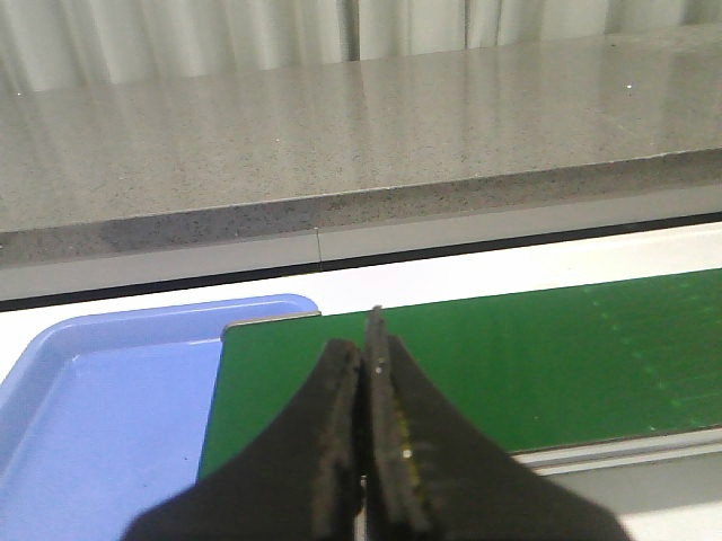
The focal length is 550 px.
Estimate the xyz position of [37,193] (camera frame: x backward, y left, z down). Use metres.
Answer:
(-0.650, 0.378, -0.061)

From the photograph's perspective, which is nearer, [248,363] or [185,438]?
[248,363]

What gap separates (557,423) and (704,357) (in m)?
0.117

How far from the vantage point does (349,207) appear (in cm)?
58.8

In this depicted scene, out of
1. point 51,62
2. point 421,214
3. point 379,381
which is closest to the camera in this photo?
point 379,381

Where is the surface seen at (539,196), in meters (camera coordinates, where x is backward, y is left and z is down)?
(-0.594, -0.191, -0.052)

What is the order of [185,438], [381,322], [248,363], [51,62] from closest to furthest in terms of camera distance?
[381,322] → [248,363] → [185,438] → [51,62]

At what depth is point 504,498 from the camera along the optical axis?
6.1cm

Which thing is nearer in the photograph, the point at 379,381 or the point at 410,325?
the point at 379,381

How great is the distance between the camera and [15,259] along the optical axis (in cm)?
58.6

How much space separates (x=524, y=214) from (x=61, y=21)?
3.129 ft

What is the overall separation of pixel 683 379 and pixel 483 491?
1.143ft

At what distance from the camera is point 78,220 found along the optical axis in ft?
1.886

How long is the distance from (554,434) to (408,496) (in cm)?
29.3

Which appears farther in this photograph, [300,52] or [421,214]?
[300,52]

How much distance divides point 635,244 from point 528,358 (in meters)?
0.314

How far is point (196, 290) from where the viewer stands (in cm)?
61.9

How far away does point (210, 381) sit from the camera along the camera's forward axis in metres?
0.483

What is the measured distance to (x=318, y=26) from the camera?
3.558ft

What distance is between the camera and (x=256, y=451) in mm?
71

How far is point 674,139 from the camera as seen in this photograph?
618 millimetres

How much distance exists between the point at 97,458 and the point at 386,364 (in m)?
0.412

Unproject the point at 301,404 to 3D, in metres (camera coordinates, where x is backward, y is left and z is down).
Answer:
(-0.084, 0.009, 0.024)
